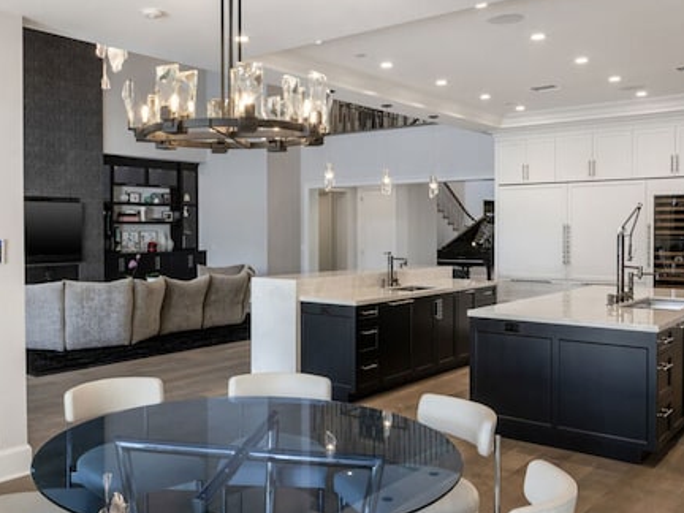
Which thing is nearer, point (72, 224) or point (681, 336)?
point (681, 336)

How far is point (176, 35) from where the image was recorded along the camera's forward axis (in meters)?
4.44

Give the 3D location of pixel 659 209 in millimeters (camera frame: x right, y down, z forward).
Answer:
(3494, -518, 7761)

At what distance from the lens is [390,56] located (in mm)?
5635

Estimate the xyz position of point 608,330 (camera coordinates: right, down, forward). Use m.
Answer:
(1.65, 0.46, 4.37)

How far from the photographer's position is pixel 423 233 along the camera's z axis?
1318cm

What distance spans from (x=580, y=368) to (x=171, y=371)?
157 inches

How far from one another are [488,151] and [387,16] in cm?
699

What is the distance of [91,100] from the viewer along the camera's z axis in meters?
11.2

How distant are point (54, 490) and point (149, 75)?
1115 cm

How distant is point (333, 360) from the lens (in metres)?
5.74

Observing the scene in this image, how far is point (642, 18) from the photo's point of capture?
4.73 metres

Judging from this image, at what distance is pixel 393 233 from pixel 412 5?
894cm

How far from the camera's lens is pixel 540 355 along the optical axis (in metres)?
4.62

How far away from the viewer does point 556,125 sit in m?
8.31

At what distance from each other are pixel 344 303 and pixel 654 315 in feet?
7.39

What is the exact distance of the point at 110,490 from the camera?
2.00 m

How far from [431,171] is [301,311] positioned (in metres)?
5.97

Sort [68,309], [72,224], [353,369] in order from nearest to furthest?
1. [353,369]
2. [68,309]
3. [72,224]

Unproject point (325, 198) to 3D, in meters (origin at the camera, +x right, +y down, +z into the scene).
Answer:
(-0.34, -1.14, 13.41)

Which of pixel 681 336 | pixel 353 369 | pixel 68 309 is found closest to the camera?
pixel 681 336

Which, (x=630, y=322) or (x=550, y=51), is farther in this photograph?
(x=550, y=51)

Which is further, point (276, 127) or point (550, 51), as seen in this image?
point (550, 51)
